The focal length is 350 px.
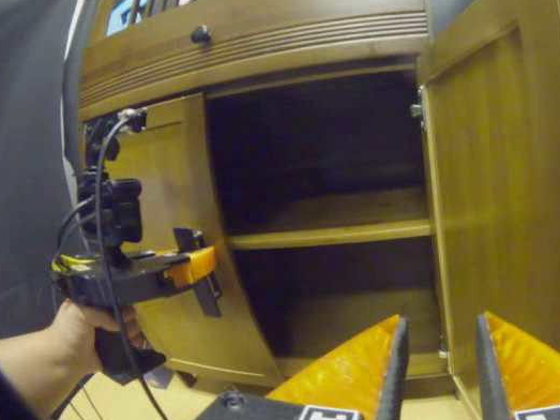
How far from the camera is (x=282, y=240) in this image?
45.8 cm

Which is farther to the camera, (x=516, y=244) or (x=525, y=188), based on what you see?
(x=516, y=244)

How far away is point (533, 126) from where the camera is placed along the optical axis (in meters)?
0.115

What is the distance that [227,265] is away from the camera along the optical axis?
484mm

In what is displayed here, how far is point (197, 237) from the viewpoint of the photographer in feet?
1.535

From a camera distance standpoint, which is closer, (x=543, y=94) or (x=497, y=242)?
(x=543, y=94)

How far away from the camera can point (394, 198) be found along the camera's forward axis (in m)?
0.561

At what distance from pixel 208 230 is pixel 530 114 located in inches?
16.68

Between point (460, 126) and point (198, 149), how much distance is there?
32.8 centimetres

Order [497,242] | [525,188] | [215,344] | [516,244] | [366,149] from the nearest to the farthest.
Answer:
[525,188] → [516,244] → [497,242] → [215,344] → [366,149]

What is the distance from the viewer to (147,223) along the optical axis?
1.673 feet

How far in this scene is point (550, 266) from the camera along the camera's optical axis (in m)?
0.117

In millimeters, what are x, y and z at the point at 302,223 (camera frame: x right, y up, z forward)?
(33, -22, 518)

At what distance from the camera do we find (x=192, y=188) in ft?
1.518

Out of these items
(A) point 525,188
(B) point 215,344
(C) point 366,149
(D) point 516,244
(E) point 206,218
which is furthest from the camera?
(C) point 366,149

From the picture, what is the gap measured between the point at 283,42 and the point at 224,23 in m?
0.099

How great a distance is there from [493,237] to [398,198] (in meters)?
0.371

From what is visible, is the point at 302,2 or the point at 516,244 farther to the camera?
the point at 302,2

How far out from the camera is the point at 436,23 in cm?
81.4

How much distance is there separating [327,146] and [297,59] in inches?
13.83

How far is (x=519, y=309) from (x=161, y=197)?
1.514ft

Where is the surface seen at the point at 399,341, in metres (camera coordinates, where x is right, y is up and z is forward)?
(0.040, -0.056, 0.114)

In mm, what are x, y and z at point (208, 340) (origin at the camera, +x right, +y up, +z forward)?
(-146, -243, 553)
